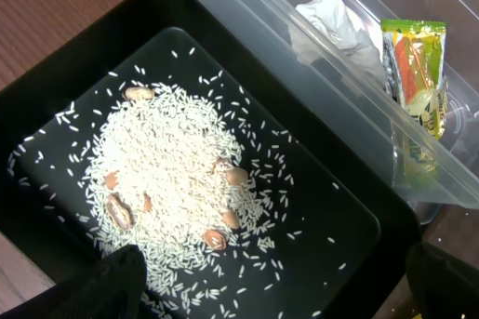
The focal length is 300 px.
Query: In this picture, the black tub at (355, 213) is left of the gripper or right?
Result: From what I can see, right.
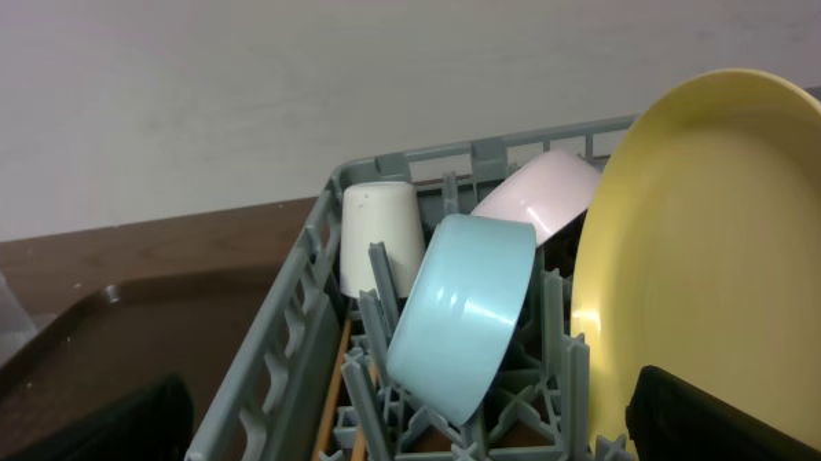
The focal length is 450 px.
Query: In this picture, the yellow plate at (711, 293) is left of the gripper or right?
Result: From what I can see, right.
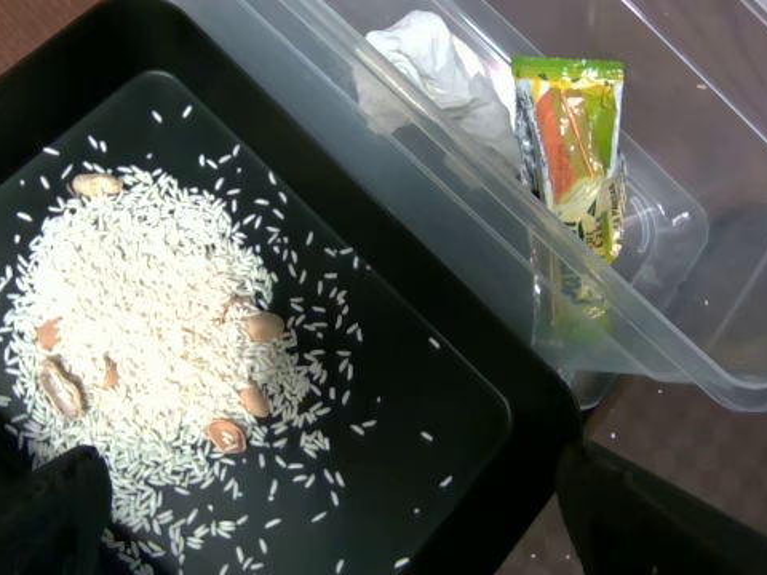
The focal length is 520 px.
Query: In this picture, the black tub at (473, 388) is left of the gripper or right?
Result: From what I can see, right.
